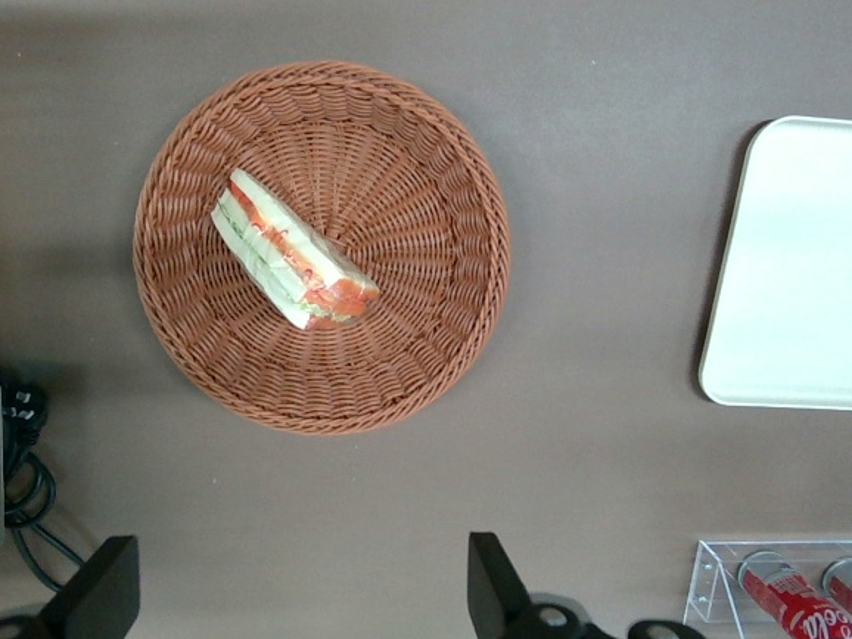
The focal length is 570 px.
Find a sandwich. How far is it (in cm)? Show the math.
Position in the image: (289, 250)
Edges: (259, 287), (310, 228)
Size in pixels = sqrt((310 - 259)**2 + (287 - 228)**2) = 78 px
Physical size ~ 5.5 cm
Depth = focal length * physical size / size in pixels = 570 * 5.5 / 78 = 40.2 cm
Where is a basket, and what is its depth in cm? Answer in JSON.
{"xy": [425, 334], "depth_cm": 51.4}
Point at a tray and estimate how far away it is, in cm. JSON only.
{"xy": [793, 273], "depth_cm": 52.6}
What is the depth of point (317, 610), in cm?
58.4
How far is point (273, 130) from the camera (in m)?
0.466
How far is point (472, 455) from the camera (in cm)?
55.3
